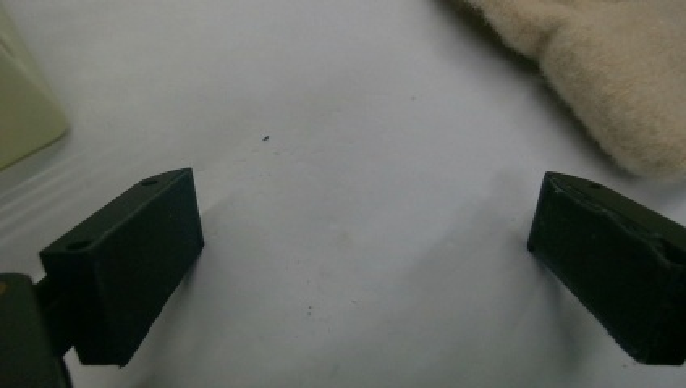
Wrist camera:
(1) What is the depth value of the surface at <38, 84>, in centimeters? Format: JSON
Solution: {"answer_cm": 9.6}
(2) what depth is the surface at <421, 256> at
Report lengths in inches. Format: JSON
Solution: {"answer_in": 3.8}
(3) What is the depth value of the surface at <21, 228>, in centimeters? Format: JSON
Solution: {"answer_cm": 9.6}
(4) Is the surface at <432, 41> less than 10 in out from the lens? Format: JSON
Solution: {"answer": true}
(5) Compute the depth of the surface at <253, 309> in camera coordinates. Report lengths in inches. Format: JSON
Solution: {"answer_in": 3.5}
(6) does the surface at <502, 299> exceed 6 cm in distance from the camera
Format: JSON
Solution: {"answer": true}
